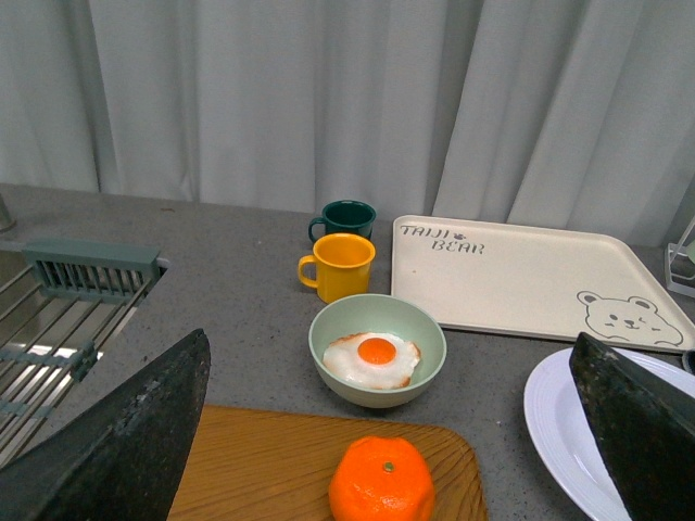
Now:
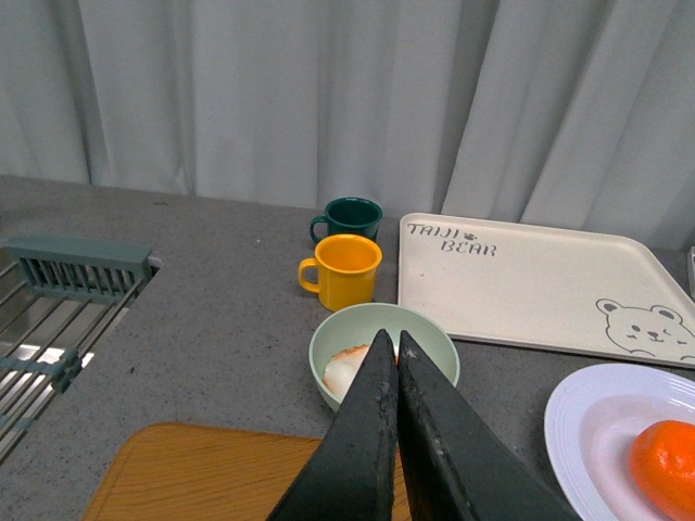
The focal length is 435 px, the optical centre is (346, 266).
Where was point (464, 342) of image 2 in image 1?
[453, 331]
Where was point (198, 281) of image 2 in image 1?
[204, 279]
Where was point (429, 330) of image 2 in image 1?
[420, 319]
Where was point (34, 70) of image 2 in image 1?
[49, 86]
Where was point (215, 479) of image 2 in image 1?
[225, 449]
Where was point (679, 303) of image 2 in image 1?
[654, 294]
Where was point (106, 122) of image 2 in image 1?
[116, 133]
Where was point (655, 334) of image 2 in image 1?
[631, 322]
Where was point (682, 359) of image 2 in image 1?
[656, 344]
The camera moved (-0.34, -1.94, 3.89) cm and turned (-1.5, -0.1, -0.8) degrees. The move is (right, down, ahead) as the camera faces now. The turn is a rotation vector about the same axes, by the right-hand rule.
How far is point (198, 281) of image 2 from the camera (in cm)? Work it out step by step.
In image 1: (204, 279)
Lens distortion: small
Corrected for the turn = (204, 279) rotated by (1.5, 0.1, 0.8) degrees = (205, 266)
Disparity in y = 266 - 281 = -15 px
Pixels from centre = 266 - 266 = 0 px
Depth = (focal length * move down - pixels from centre * move ahead) / disparity = (435 * (-1.94) - 0 * 3.89) / (-15) = (-843.9 - 0) / (-15) = -843.9 / (-15) = 56.3 cm
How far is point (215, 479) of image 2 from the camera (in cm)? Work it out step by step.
In image 1: (225, 449)
Lens distortion: small
Corrected for the turn = (225, 449) rotated by (1.5, 0.1, 0.8) degrees = (225, 434)
Disparity in y = 434 - 479 = -45 px
Pixels from centre = 434 - 266 = 168 px
Depth = (focal length * move down - pixels from centre * move ahead) / disparity = (435 * (-1.94) - 168 * 3.89) / (-45) = (-843.9 - 653.52) / (-45) = -1497.42 / (-45) = 33.3 cm
